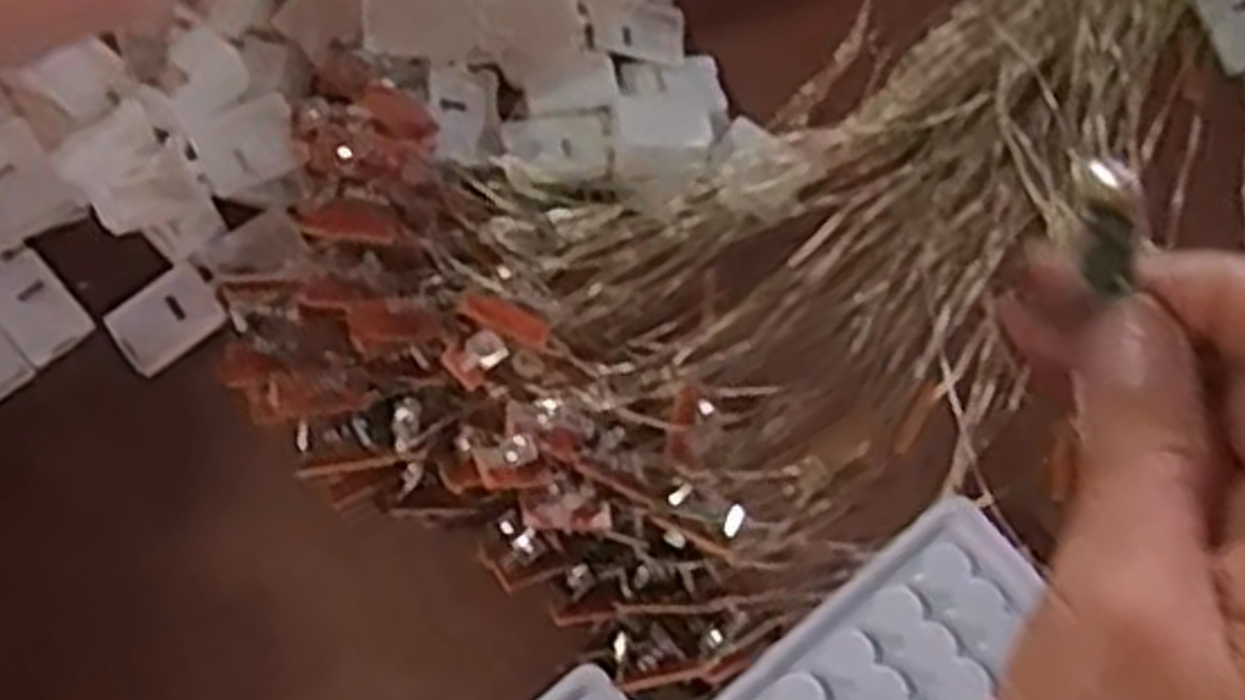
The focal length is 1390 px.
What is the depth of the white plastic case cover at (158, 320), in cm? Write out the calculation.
Opposite edges: (121, 352), (213, 286)
Real size ≈ 3.0 cm
Size in pixels = √((213 − 121)² + (352 − 286)²) = 113 px
Distance from the camera = focal length × real size ÷ size in pixels = 1390 × 3.0 ÷ 113 = 36.9 cm
